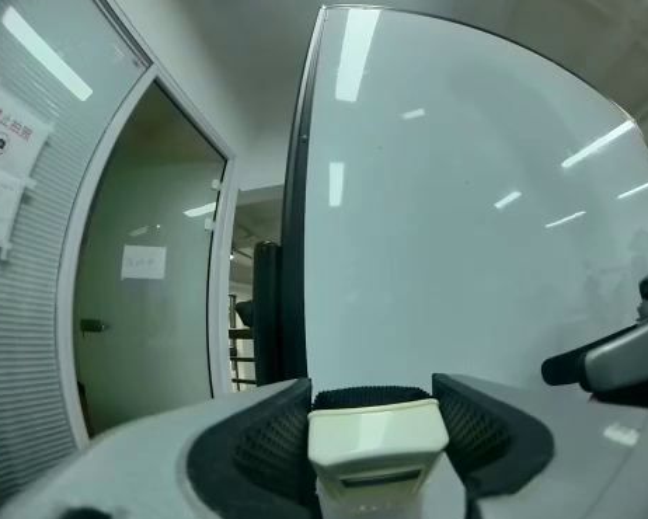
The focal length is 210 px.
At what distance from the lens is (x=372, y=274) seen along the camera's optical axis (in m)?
0.169

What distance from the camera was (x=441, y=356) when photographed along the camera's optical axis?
146 mm

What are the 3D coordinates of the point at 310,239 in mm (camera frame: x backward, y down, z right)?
(-182, -17, -11)

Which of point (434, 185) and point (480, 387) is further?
point (434, 185)

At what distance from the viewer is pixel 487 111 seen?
0.660 feet

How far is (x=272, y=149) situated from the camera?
1.751m

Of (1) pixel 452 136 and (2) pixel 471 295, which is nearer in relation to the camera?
(2) pixel 471 295

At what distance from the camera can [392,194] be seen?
184 mm

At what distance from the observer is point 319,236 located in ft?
0.596

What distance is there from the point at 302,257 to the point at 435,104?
24.4 centimetres

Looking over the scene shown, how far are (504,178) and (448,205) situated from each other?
89 mm

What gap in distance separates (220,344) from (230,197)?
42.06 inches

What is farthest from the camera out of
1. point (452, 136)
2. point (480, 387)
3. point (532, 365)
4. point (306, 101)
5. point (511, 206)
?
point (306, 101)

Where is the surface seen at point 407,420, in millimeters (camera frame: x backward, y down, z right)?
(-57, 55, 27)

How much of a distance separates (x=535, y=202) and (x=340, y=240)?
0.228 m

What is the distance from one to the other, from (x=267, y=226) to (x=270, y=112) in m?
1.204

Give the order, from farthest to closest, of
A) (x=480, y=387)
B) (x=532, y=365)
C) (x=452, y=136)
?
(x=452, y=136) > (x=532, y=365) > (x=480, y=387)

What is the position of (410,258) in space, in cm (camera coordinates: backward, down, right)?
(-16.9, -0.1, 7.2)

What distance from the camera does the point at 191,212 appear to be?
4.453 ft

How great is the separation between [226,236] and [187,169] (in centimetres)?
53.4

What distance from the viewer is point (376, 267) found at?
170 millimetres

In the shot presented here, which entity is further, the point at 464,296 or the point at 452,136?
the point at 452,136

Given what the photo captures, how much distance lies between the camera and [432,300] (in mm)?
158
